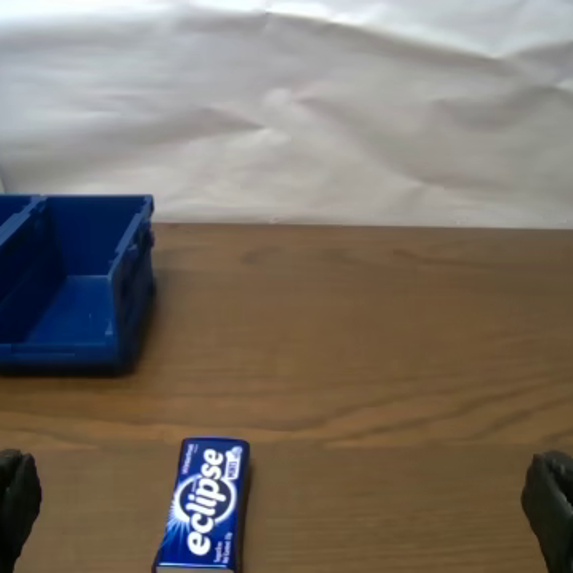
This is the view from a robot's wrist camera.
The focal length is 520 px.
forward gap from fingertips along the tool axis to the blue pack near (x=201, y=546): 8 centimetres
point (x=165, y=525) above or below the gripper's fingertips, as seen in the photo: below
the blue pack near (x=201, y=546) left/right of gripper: left
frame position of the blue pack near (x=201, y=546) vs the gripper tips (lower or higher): lower
